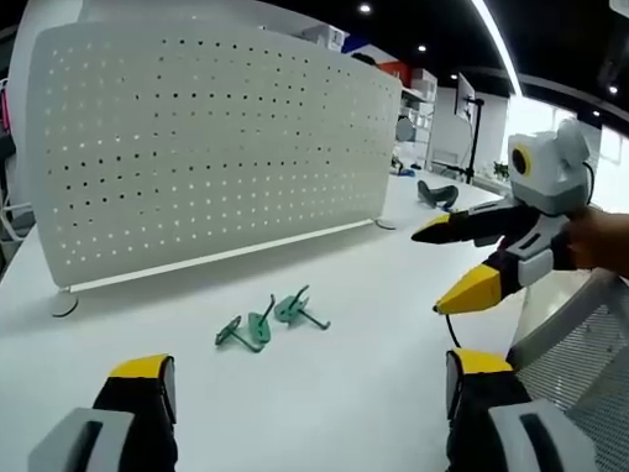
(1) How far apart, point to point, are the spot at <262, 110> and the spot at <459, 206>? Use centimeters.
Solution: 91.9 cm.
(2) distance from the spot at <145, 329> to the spot at <468, 268>? Use centimeters.
Solution: 57.2 cm.
(3) Distance from camera to the spot at <459, 206>: does it exceed 210 cm? Answer yes or no.
Solution: No.
(4) Who is nearer to the camera, the spot at <468, 268> or the spot at <472, 388>?
Solution: The spot at <472, 388>.
